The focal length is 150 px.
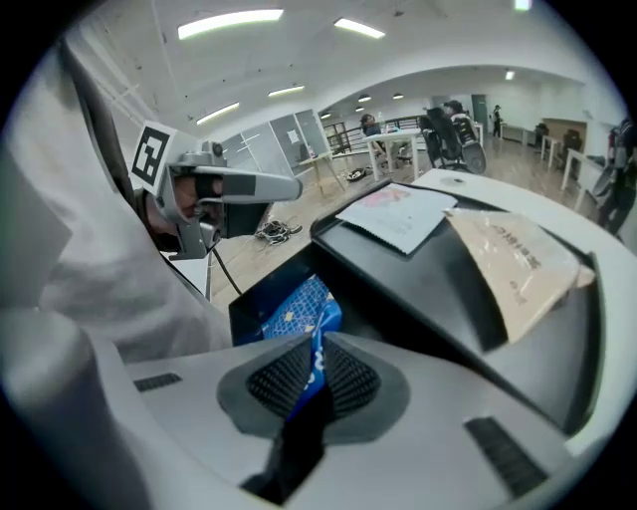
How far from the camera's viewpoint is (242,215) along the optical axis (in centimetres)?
17.2

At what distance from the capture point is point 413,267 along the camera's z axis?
0.090m

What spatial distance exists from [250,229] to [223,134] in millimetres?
5452

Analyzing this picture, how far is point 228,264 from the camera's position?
1965 mm

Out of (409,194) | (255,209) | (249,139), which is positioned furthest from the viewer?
(249,139)

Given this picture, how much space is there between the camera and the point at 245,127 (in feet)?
11.282

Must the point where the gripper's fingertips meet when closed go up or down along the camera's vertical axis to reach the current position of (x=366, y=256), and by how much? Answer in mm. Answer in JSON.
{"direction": "up", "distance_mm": 54}

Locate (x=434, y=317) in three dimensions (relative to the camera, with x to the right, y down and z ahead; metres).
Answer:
(0.060, 0.031, 0.065)

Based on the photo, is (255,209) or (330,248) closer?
(330,248)

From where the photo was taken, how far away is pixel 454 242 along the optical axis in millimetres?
90

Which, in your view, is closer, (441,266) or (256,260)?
(441,266)

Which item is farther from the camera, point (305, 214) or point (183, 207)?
point (305, 214)

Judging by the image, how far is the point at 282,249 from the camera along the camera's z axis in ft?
5.742

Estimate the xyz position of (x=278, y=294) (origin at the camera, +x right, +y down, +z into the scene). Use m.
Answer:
(-0.050, 0.043, 0.170)

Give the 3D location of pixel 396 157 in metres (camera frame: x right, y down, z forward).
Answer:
(1.476, -1.940, 2.419)

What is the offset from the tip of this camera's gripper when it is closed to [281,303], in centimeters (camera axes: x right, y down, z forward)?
(-4.1, 0.2, 6.9)

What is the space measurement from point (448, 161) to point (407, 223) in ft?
9.295

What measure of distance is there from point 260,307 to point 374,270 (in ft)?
0.454

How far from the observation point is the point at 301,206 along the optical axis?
2.569m

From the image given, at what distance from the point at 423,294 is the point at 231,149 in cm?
547.8

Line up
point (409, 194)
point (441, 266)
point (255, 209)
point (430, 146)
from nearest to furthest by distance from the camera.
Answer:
point (441, 266), point (409, 194), point (255, 209), point (430, 146)

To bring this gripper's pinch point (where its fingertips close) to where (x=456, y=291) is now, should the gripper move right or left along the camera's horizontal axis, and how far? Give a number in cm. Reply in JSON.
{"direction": "right", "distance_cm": 8.5}

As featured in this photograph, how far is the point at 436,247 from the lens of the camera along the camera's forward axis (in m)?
0.094

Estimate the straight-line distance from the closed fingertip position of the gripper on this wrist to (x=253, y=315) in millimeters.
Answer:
99

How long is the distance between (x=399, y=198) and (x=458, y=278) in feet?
0.325

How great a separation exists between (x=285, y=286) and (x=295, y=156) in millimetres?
5733

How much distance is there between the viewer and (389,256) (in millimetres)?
104
